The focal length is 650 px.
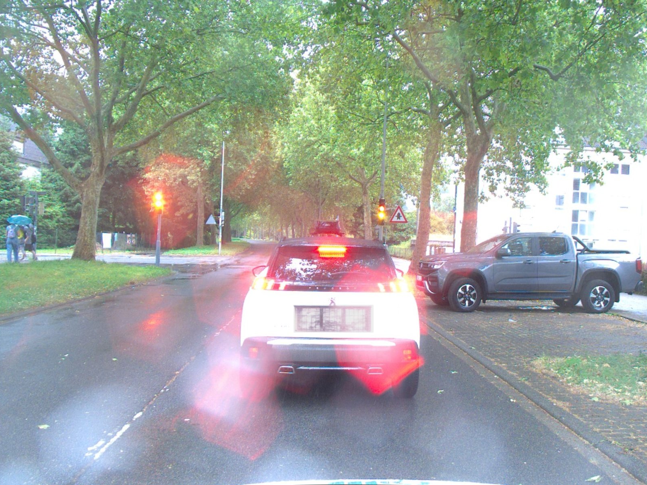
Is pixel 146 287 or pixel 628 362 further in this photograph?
pixel 146 287

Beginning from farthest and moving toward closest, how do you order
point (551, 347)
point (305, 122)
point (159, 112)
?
point (305, 122), point (159, 112), point (551, 347)

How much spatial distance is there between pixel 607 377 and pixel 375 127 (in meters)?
28.7

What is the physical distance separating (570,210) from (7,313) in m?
50.2

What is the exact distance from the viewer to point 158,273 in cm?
2425

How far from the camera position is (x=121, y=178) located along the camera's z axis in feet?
212

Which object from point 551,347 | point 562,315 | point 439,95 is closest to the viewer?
point 551,347

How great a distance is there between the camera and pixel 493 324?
12.6 m

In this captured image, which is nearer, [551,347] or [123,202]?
[551,347]

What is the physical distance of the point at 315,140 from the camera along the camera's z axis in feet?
148

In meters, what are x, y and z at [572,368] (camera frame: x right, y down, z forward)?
(2.93, 1.41, 7.59)

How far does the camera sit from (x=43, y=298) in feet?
46.2

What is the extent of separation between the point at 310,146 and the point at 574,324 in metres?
40.8

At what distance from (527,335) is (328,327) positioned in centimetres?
638

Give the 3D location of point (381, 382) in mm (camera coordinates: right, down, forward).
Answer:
(528, 1217, 5917)

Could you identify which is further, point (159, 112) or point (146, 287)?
point (159, 112)

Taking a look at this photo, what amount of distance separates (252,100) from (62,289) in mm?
15543

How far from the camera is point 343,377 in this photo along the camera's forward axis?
19.3 ft

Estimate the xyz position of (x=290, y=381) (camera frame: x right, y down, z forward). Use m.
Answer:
(-0.29, 1.19, 5.86)

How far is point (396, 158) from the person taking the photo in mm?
36062

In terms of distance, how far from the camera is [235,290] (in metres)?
6.04

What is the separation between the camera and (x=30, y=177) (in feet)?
194

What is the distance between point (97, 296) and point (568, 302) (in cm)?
1203
